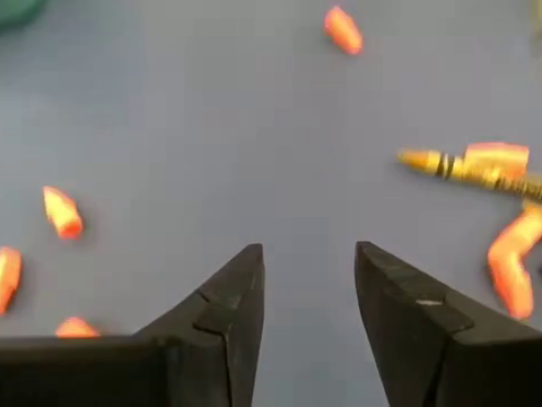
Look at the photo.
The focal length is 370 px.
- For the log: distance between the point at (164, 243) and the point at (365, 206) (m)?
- about 0.092 meters
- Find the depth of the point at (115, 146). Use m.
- about 0.188 meters
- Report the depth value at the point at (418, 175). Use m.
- about 0.173 meters
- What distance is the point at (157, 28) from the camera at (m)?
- about 0.225 meters
